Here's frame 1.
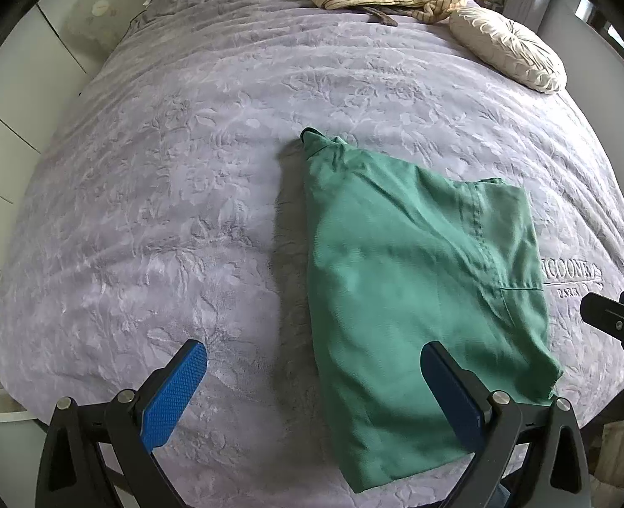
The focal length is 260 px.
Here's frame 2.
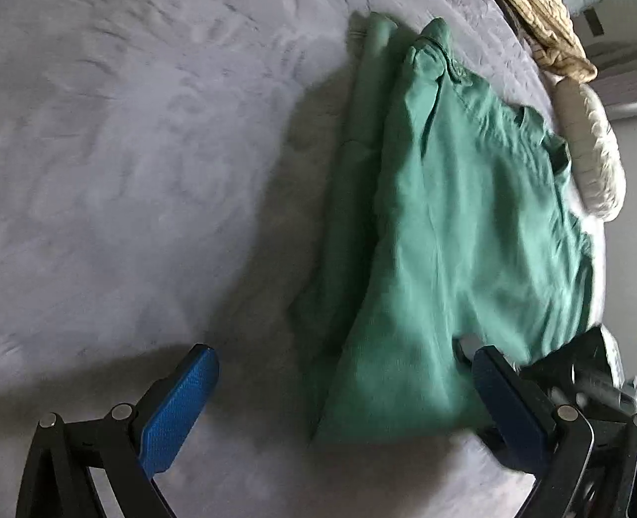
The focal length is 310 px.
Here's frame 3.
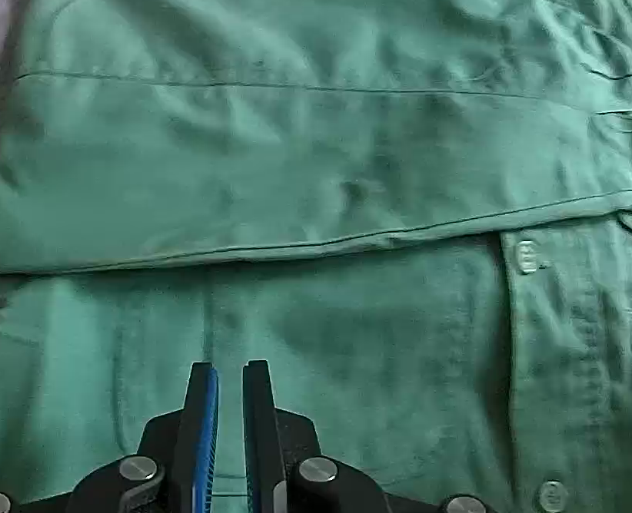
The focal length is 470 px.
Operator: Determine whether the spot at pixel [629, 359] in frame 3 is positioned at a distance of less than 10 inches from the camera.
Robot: Yes.
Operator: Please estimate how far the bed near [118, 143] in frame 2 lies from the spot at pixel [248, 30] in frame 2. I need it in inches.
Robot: It comes to 3.3 inches.
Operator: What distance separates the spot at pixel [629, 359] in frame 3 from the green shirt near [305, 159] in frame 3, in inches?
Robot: My estimate is 7.2 inches.
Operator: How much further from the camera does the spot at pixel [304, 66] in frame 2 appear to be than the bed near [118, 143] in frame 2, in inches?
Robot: Estimated 1.7 inches.
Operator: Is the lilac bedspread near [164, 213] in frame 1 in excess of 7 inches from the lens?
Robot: Yes.
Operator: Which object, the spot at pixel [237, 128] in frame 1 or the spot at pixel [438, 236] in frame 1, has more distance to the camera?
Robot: My answer is the spot at pixel [237, 128] in frame 1.
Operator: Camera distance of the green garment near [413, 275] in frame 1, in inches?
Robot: It's 8.2 inches away.
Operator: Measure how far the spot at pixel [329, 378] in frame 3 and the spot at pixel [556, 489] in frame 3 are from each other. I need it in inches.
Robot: Around 4.3 inches.
